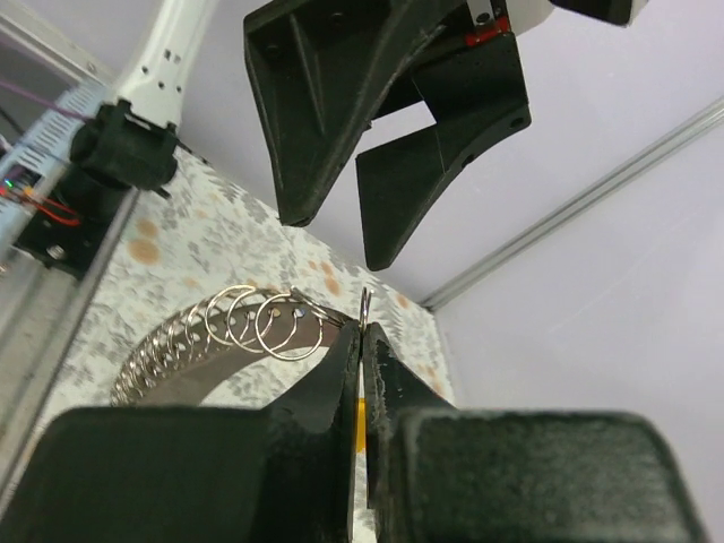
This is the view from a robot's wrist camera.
The spot at 707,281 vs the spot at 516,137: is the first one nearer the camera? -> yes
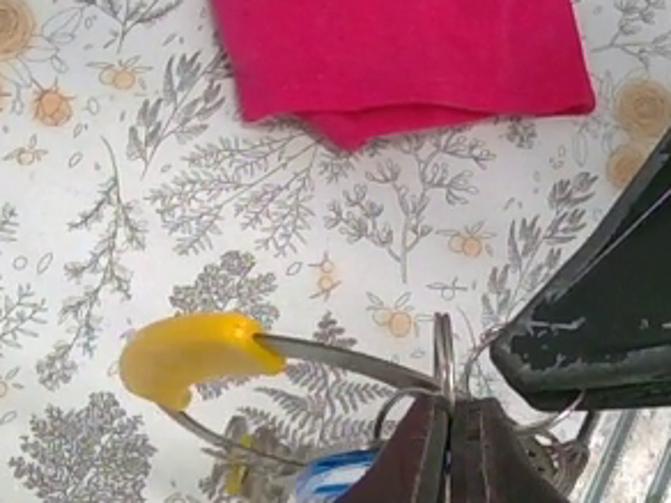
The spot at 143,499 vs the spot at 594,17: is the first one nearer the camera? -> yes
